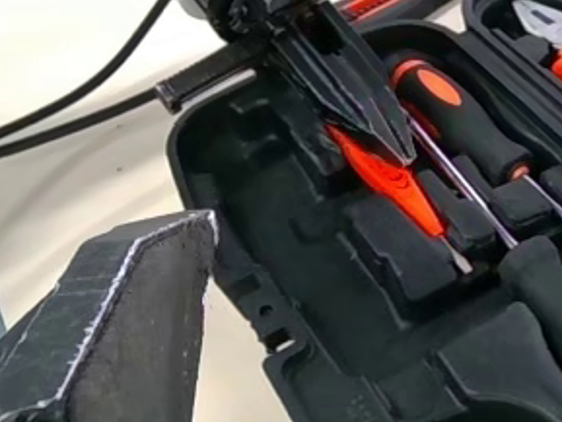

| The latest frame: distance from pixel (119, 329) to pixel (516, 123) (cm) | 25.9 |
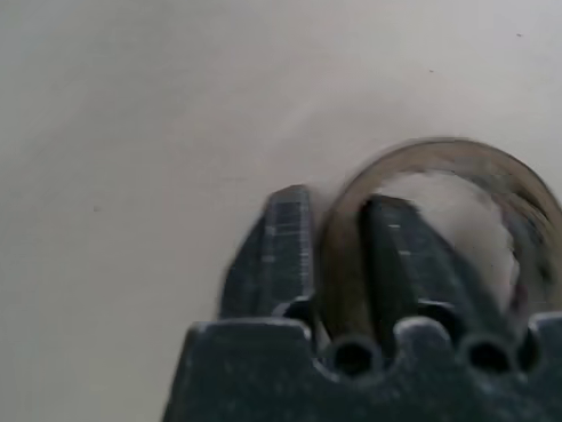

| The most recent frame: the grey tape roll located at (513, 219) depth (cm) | 10.7 |
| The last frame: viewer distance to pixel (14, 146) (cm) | 11.7 |
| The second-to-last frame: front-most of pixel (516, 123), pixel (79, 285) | pixel (79, 285) |
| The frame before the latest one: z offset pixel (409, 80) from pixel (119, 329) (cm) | 25.7 |
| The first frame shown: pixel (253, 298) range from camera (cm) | 26.7 |
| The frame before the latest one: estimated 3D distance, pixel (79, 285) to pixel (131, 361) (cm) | 0.8 |
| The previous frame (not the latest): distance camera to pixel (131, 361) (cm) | 7.3 |
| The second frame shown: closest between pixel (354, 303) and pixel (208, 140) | pixel (354, 303) |
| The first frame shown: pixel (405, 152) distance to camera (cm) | 29.0 |
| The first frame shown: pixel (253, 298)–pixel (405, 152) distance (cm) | 7.9 |
